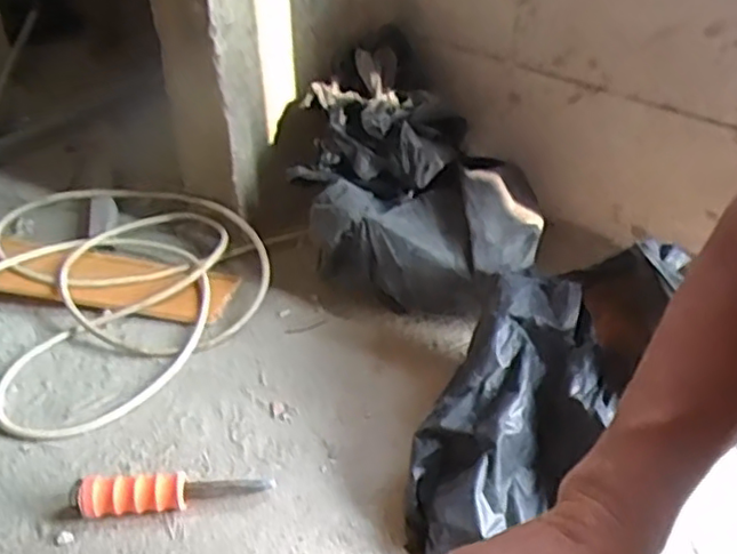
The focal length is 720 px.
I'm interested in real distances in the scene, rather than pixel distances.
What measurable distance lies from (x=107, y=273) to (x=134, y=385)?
0.185m

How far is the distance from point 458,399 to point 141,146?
73.3 centimetres

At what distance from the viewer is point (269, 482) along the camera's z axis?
652mm

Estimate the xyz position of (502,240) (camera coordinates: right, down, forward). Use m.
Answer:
(0.143, -0.039, 0.775)

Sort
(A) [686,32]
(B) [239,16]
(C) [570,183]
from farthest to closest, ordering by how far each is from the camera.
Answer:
(C) [570,183] → (B) [239,16] → (A) [686,32]

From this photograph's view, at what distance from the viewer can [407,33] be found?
91.2 cm

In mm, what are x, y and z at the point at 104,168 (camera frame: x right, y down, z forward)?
(-469, -193, 1287)

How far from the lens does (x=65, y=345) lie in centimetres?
80.3

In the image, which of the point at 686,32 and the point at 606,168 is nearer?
the point at 686,32

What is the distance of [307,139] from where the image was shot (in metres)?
0.936

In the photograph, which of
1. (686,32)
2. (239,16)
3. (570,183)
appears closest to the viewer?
(686,32)

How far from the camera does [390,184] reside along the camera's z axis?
0.862 meters

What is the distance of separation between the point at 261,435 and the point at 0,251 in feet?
1.409

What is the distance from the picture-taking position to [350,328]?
0.850m

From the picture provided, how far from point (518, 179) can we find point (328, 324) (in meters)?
0.317

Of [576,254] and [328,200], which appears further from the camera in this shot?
[576,254]

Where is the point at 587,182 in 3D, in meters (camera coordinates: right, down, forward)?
(0.271, -0.117, 0.893)

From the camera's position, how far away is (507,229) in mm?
796

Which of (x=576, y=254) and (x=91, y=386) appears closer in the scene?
(x=91, y=386)

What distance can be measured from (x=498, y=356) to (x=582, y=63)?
38.1 centimetres

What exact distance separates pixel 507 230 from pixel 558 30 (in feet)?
0.781

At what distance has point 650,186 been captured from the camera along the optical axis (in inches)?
33.17

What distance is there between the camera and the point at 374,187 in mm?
861
